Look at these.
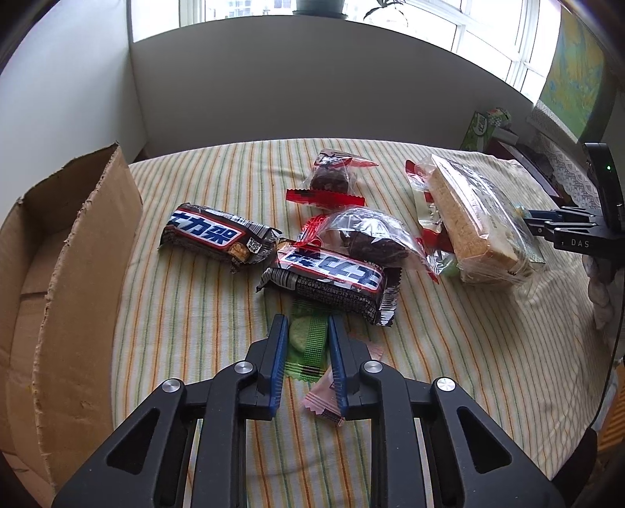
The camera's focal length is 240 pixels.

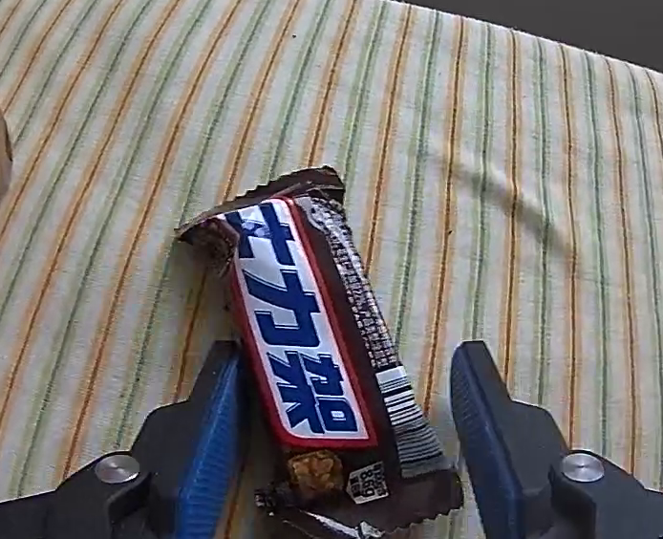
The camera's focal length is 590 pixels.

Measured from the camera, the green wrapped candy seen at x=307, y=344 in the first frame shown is five inches away.
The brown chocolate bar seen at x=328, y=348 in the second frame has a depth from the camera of four inches.
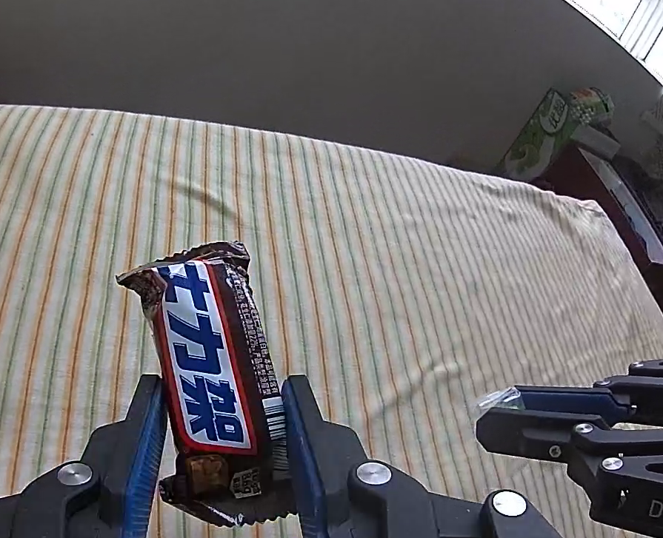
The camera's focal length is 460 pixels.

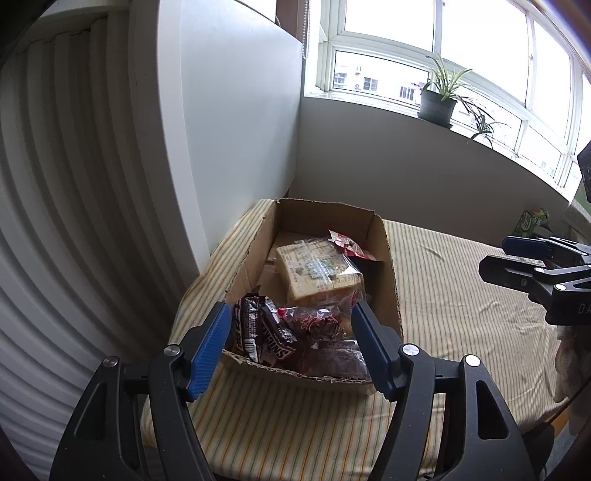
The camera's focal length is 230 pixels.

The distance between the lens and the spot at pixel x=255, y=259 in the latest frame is eleven inches.
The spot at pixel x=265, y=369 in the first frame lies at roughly three inches from the camera.
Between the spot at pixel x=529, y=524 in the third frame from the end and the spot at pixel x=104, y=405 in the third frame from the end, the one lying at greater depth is the spot at pixel x=104, y=405 in the third frame from the end.
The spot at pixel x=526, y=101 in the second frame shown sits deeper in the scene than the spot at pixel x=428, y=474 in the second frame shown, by three inches.
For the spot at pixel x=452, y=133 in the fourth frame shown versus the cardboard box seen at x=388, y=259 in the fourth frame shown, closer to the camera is the cardboard box seen at x=388, y=259 in the fourth frame shown.
